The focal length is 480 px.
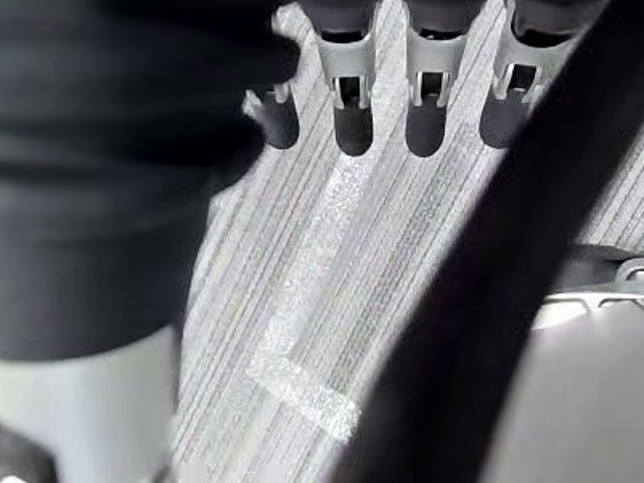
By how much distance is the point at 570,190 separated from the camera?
6.1 cm

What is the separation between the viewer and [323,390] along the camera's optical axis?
2.111 feet

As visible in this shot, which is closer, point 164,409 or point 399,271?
point 164,409

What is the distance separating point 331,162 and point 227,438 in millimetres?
412

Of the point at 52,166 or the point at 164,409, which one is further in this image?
the point at 164,409

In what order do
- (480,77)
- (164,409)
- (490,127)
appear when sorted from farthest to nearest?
(480,77)
(490,127)
(164,409)

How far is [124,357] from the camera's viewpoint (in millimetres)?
64

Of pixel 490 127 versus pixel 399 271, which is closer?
pixel 490 127

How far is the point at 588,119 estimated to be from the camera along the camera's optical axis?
59 mm

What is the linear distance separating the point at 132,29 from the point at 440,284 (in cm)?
4.5

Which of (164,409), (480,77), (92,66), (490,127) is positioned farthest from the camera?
(480,77)

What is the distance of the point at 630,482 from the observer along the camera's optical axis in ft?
0.486

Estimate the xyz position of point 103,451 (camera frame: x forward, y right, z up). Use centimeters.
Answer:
(6.8, -2.9, -2.8)

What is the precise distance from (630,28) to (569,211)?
24 millimetres

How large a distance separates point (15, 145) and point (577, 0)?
8.2cm

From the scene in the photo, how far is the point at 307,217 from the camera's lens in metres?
0.655

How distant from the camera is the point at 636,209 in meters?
0.523

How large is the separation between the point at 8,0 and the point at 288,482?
2.329ft

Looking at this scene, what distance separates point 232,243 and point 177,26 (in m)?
0.661

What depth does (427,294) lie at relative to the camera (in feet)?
0.219

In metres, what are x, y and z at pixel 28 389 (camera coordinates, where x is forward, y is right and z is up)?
(0.062, -0.036, -0.018)

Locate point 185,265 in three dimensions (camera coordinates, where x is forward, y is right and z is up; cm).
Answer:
(6.6, -1.8, -0.3)

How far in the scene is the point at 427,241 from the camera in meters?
0.591
